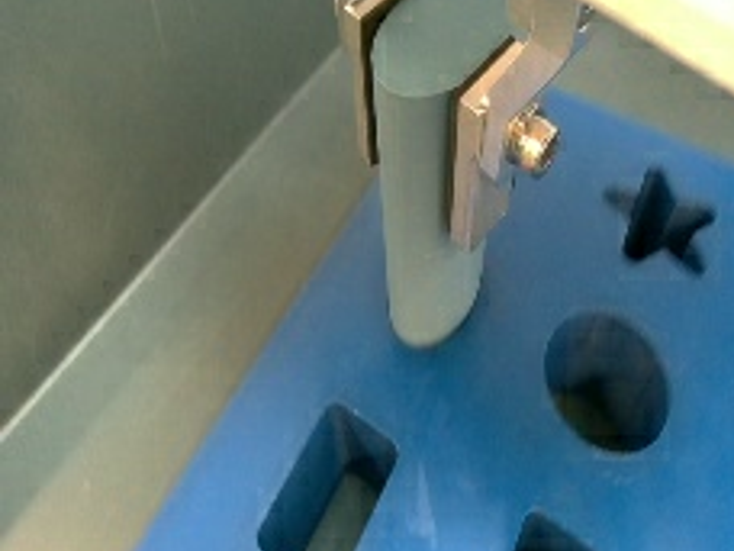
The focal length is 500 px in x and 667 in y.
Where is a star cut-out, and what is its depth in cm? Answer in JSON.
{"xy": [658, 217], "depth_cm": 22.7}
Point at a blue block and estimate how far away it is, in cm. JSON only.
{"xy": [632, 436], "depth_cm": 20.0}
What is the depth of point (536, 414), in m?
0.171
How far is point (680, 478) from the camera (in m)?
0.159
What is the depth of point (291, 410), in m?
0.175
